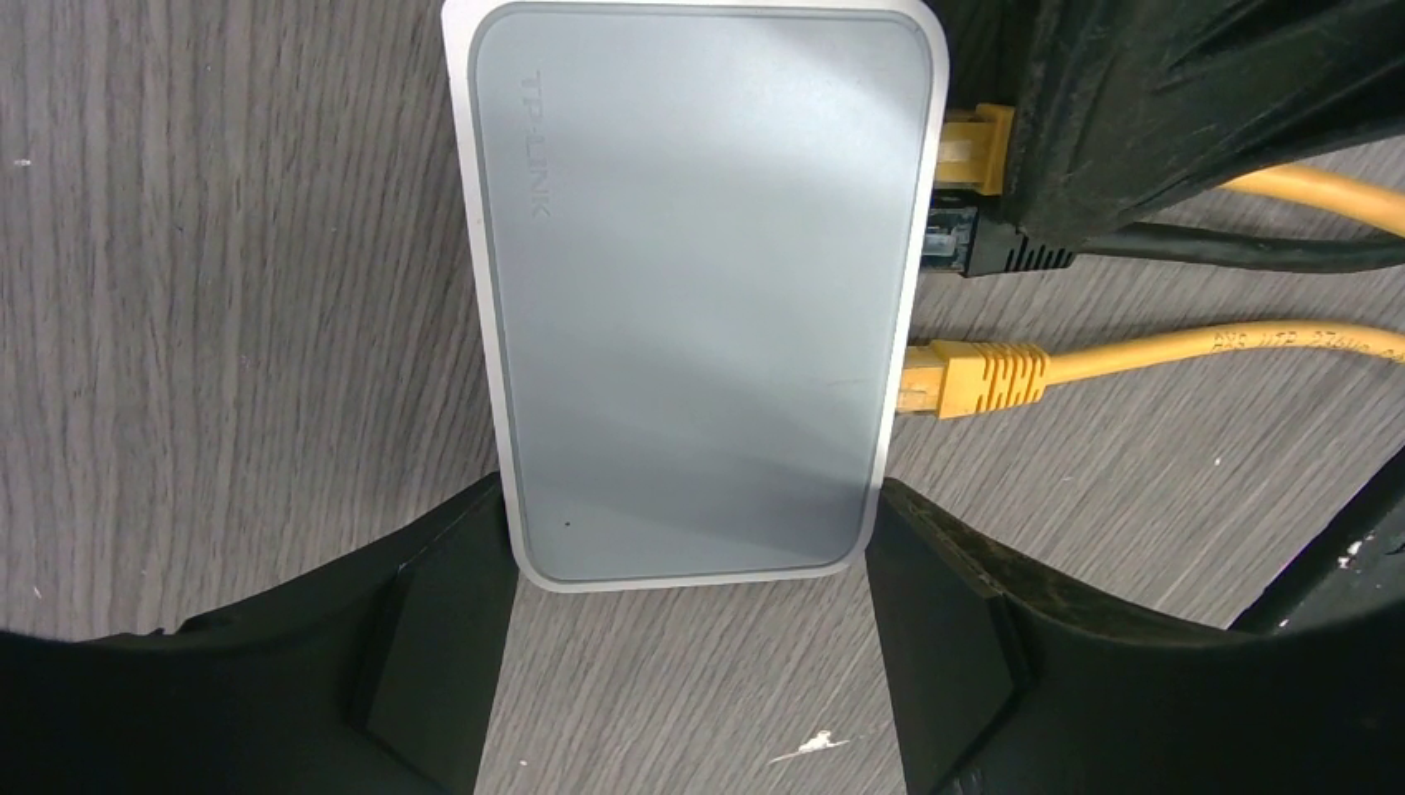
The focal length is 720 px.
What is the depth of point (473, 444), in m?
0.145
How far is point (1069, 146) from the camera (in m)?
0.091
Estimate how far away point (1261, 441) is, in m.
0.172
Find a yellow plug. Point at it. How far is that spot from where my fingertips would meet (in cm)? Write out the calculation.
Where the fingertips would meet: pixel (686, 487), depth ≈ 14.9 cm
Yellow plug: pixel (963, 376), depth ≈ 13.4 cm
Ahead = object depth - fingertip depth = 13.4 - 14.9 = -1.5 cm
Right of the fingertips ≈ 5.2 cm
Down from the fingertips ≈ -2.2 cm
Straight-line distance = sqrt(ahead^2 + right^2 + down^2) = sqrt((-1.5)^2 + 5.2^2 + (-2.2)^2) = 5.8 cm
